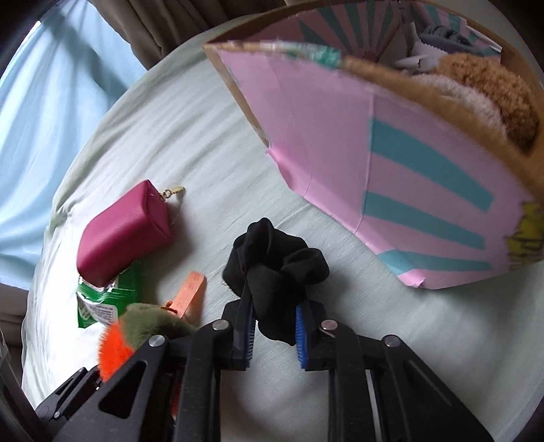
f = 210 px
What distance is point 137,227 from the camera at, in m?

0.130m

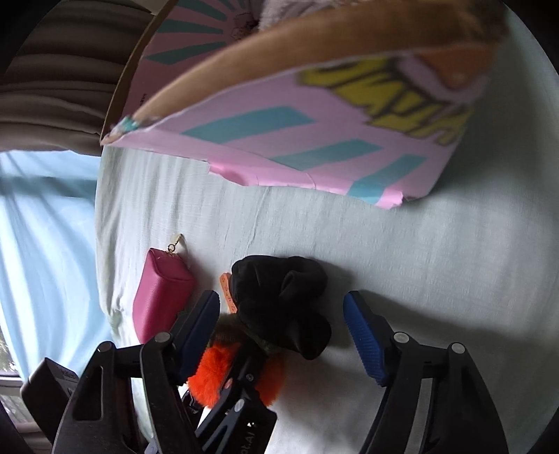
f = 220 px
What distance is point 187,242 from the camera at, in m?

0.198m

